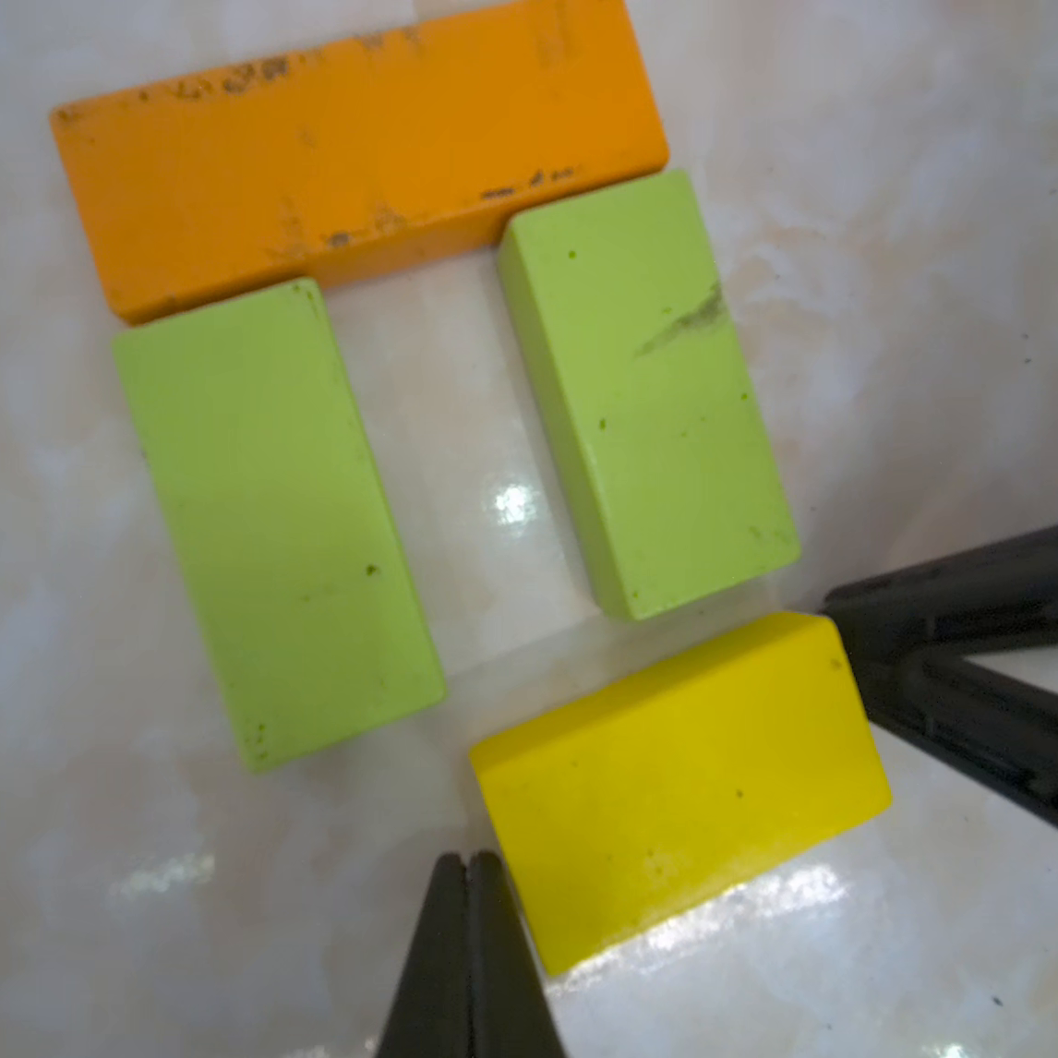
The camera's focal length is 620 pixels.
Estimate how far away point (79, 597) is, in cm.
9.6
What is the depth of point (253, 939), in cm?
9.8
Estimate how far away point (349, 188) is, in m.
0.089
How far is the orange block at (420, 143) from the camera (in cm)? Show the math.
True span ≈ 8.5 cm
Edge pixels: (83, 220), (651, 91)
Span in pixels = sqrt((651 - 83)^2 + (220 - 91)^2) = 582 px
Depth = focal length * true span / span in pixels = 620 * 8.5 / 582 = 9.1 cm
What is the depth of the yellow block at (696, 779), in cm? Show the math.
True span ≈ 5.6 cm
Edge pixels: (508, 863), (861, 706)
Span in pixels = sqrt((861 - 508)^2 + (863 - 706)^2) = 386 px
Depth = focal length * true span / span in pixels = 620 * 5.6 / 386 = 9.0 cm
